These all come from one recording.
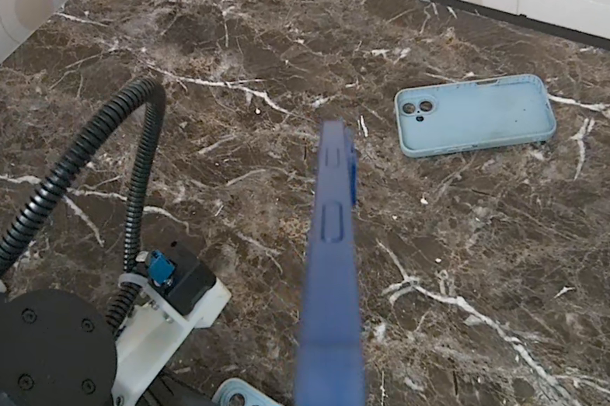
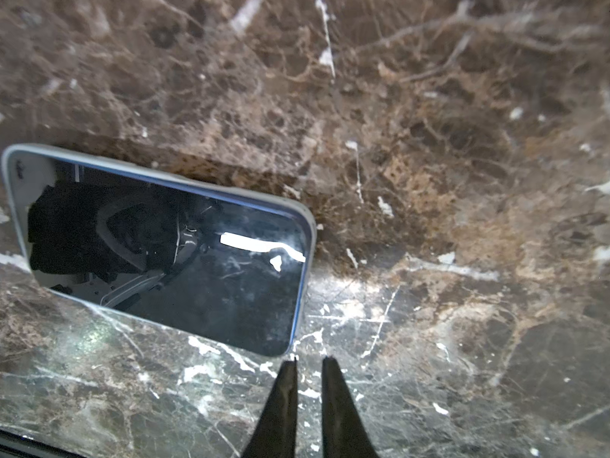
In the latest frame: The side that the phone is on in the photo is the left.
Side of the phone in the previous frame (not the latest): right.
